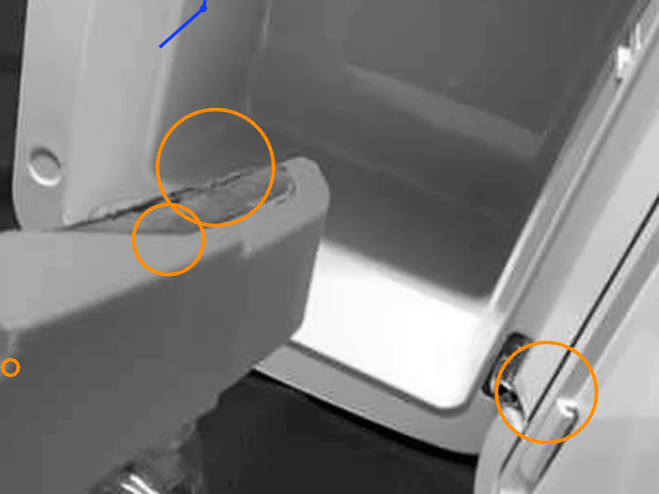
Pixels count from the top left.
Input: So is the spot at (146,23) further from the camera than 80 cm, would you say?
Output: nope
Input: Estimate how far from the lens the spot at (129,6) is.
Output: about 37.2 cm
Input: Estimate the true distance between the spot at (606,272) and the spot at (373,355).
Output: about 12.9 cm
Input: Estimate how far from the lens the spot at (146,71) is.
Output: about 41.7 cm
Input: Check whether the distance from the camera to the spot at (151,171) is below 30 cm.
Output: nope
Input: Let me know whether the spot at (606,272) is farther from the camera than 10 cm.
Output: yep
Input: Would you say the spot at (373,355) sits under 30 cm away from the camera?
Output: nope
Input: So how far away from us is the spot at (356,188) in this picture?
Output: about 53.1 cm
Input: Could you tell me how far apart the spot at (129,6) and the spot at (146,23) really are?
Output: about 2.3 cm
